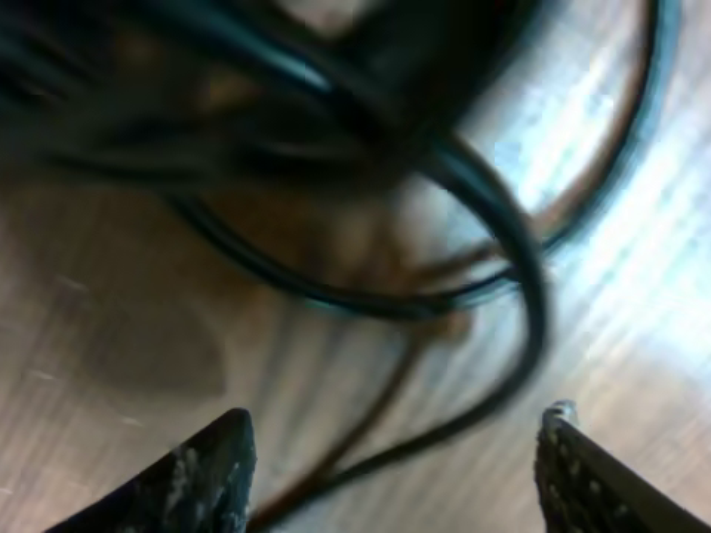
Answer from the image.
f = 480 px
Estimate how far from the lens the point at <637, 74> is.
8.6 centimeters
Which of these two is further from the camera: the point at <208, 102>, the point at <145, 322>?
the point at <145, 322>
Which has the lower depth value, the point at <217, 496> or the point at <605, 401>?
the point at <217, 496>
